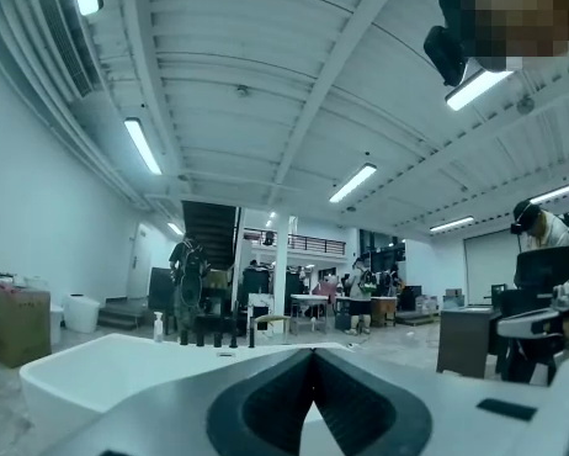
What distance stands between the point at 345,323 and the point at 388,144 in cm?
339.9

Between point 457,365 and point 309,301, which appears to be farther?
point 309,301

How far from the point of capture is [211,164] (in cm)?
313.6

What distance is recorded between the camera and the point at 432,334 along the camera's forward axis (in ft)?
8.655

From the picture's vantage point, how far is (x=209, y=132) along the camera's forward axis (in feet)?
8.001

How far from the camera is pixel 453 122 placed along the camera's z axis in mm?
1585

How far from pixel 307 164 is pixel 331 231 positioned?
9.698 ft

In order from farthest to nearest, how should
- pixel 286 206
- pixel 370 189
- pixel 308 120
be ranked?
pixel 286 206
pixel 370 189
pixel 308 120

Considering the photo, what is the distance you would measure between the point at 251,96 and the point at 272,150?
0.931 meters

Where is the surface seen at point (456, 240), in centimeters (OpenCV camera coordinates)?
(500.6, 22.2, 410.9)

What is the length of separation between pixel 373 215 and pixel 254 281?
3.250 m

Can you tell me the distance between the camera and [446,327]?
1.150 metres

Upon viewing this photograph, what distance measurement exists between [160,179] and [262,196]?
213.9 centimetres

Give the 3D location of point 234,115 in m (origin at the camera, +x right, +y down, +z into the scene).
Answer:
(-0.631, -1.395, 2.158)

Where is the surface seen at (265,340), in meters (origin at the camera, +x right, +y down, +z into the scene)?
(-0.356, 1.841, 2.723)

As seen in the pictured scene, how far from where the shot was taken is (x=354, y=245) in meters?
5.148

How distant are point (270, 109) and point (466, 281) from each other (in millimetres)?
6173

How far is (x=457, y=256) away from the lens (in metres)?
3.990

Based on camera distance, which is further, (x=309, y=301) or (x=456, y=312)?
(x=309, y=301)

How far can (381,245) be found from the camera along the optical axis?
530.8cm

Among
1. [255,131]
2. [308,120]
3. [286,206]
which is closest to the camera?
[308,120]

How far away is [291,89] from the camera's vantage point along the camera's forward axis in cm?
177.7

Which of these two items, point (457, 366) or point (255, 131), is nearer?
point (457, 366)
